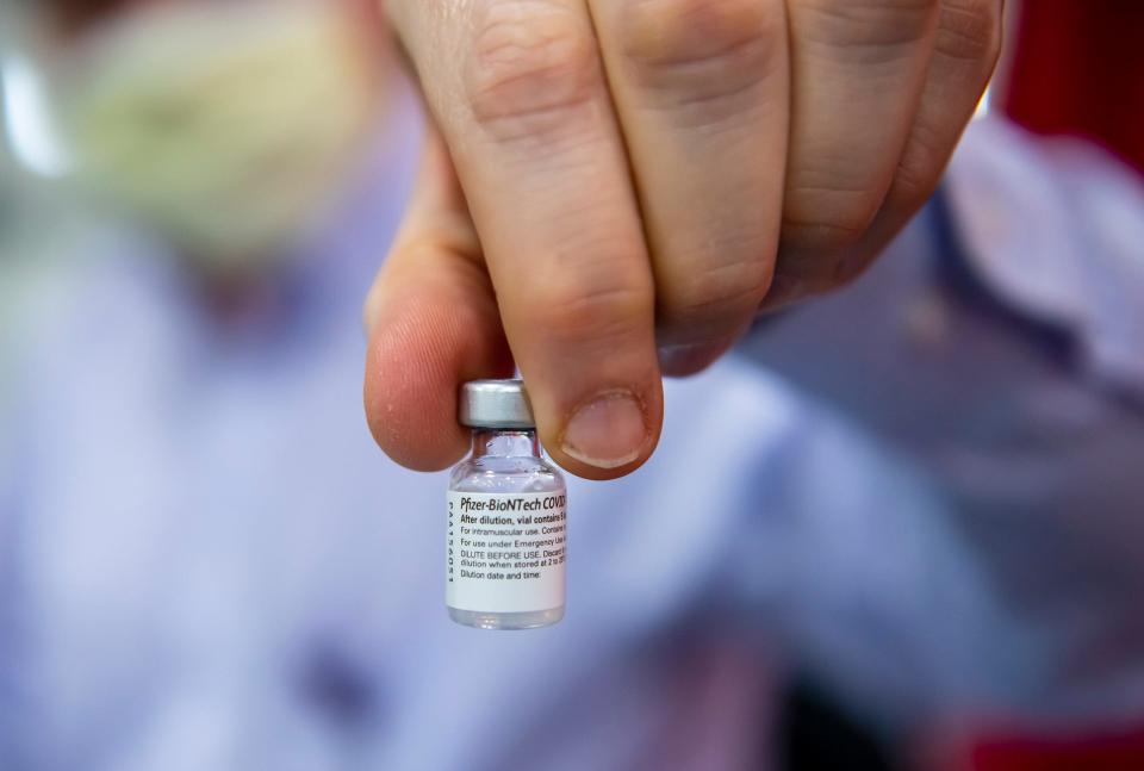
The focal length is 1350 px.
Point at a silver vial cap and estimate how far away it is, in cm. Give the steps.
Pixel: (496, 405)
Edge pixels: (460, 400), (532, 409)
Size in pixels = sqrt((532 - 460)**2 + (409 - 400)**2) = 73 px
Real size ~ 1.0 cm
Distance = focal length * real size / size in pixels = 1350 * 1.0 / 73 = 18.5 cm
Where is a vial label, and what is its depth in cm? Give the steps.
Pixel: (507, 551)
Edge pixels: (473, 610), (540, 492)
Size in pixels = sqrt((540 - 473)**2 + (610 - 492)**2) = 136 px
Real size ~ 1.9 cm
Distance = focal length * real size / size in pixels = 1350 * 1.9 / 136 = 18.9 cm
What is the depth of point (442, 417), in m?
0.195
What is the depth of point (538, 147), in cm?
17.4
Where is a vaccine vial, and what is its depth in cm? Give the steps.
Pixel: (505, 516)
Edge pixels: (498, 380), (510, 628)
Size in pixels = sqrt((510 - 498)**2 + (628 - 380)**2) = 248 px
Real size ~ 3.6 cm
Distance = focal length * real size / size in pixels = 1350 * 3.6 / 248 = 19.6 cm
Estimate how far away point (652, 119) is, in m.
0.173
